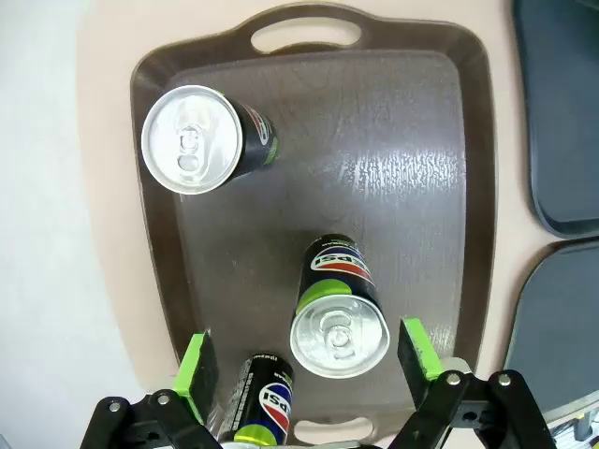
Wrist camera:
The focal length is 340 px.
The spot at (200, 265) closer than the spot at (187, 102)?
No
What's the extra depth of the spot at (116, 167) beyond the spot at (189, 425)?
About 194 millimetres
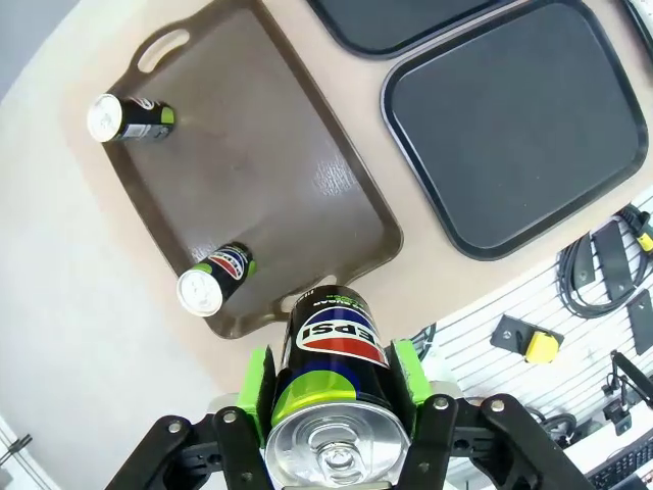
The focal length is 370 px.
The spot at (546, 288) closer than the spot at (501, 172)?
No
